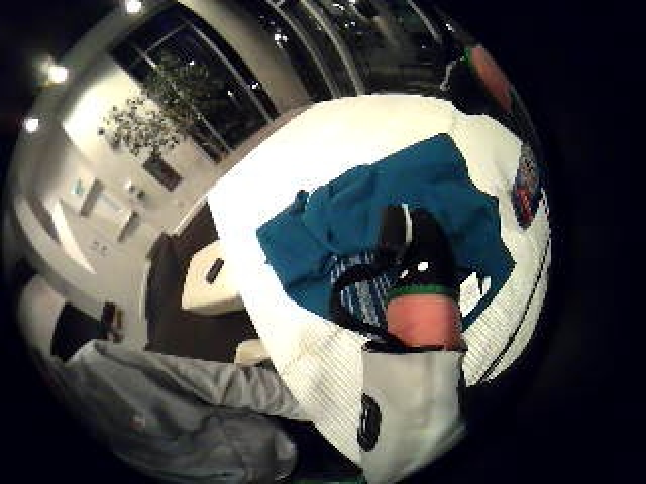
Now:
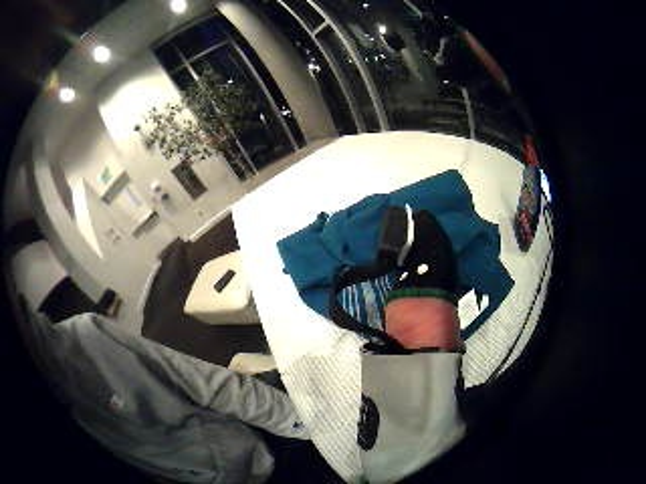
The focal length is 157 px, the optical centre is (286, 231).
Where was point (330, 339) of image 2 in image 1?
[324, 335]
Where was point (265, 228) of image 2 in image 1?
[245, 213]
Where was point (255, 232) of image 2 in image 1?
[235, 220]
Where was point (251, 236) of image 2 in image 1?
[231, 226]
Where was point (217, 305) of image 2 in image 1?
[212, 296]
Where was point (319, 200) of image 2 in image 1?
[298, 175]
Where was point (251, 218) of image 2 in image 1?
[228, 206]
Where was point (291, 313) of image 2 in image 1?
[281, 309]
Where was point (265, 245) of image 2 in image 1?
[245, 233]
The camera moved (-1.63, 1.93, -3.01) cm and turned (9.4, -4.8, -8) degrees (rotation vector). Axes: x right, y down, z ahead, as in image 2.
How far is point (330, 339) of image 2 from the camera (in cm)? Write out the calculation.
Same point in image 1: (324, 335)
Lens distortion: too large to triangulate
Estimated depth ≈ 16.6 cm
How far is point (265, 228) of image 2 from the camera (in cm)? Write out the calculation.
Same point in image 1: (245, 213)
Lens distortion: small
With the camera's turn undone = (245, 213) rotated by (-9.4, 4.8, 8) degrees = (260, 234)
Shift in y = 234 - 228 = 6 px, too small to triangulate
Estimated depth ≈ 46.9 cm
